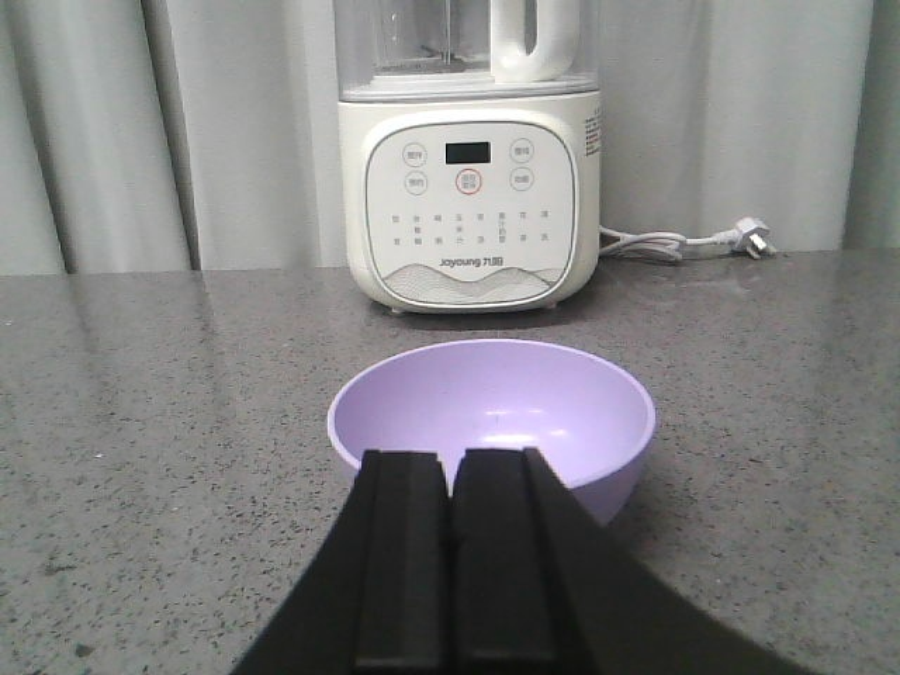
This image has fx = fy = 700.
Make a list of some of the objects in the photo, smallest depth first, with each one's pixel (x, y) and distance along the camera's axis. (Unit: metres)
1. purple bowl: [589, 418], 0.316 m
2. white blender: [470, 132], 0.467 m

